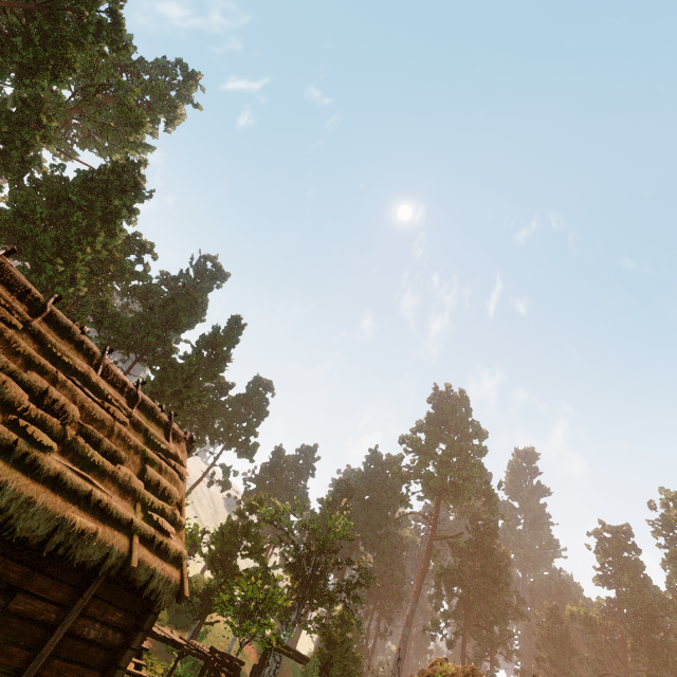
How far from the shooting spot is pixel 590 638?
50.0m

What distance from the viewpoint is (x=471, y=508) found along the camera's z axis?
61.8 meters

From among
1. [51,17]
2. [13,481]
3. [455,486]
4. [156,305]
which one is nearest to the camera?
[13,481]

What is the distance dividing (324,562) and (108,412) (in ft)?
82.5

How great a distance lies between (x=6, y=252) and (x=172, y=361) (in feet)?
128

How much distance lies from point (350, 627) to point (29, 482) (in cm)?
3786

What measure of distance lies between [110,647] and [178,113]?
6771cm

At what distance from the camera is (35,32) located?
97.7 feet

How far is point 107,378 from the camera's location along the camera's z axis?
11562mm

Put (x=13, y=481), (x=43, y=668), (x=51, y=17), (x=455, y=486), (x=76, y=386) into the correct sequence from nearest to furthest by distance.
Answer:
(x=13, y=481)
(x=43, y=668)
(x=76, y=386)
(x=51, y=17)
(x=455, y=486)

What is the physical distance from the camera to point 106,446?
958cm

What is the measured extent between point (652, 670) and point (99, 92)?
98944 millimetres

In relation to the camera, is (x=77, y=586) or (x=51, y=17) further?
(x=51, y=17)

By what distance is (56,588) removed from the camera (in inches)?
291

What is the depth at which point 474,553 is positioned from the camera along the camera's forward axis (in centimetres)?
5612

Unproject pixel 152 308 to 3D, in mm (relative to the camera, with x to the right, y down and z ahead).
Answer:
(-26736, -4342, 48750)

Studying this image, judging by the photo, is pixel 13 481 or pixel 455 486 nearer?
pixel 13 481

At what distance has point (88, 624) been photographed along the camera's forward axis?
787cm

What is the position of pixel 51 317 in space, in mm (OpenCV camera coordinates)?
(-8783, -631, 10352)

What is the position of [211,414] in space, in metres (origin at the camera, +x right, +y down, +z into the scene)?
(-19.77, 11.73, 52.50)

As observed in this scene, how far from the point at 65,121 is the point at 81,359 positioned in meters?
54.4

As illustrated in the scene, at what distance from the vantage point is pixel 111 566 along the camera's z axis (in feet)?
27.1

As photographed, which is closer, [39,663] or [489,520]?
[39,663]
